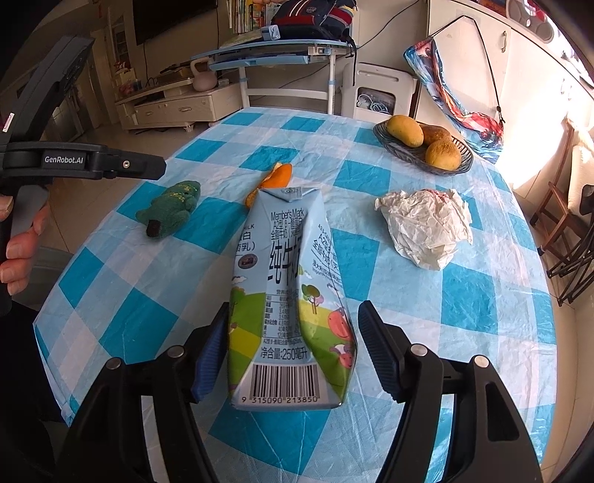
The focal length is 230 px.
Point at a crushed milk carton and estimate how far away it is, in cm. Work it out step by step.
Location: (290, 297)
Edges: (230, 298), (342, 297)
Size in pixels = √((342 − 230)² + (298 − 297)²) = 112 px
Real size ≈ 5.3 cm
Depth = focal length × real size ÷ size in pixels = 230 × 5.3 ÷ 112 = 10.9 cm
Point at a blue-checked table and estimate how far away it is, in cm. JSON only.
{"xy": [371, 178], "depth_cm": 22.5}
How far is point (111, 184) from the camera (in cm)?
107.7
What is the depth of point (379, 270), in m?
0.156
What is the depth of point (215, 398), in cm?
10.3
